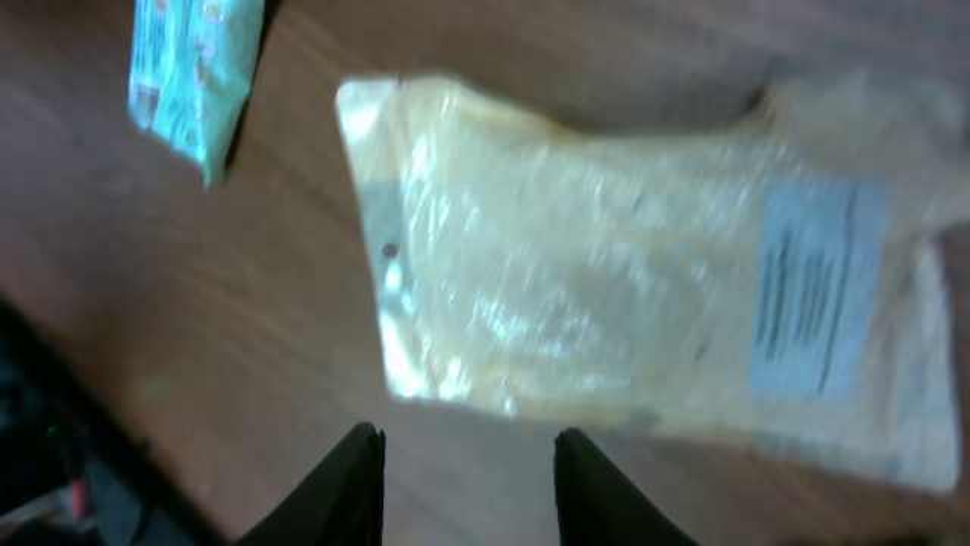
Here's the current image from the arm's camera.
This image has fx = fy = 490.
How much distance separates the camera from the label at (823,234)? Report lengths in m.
0.182 m
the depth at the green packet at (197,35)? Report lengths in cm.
25.2 cm
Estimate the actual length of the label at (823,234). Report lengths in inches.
3.3 in
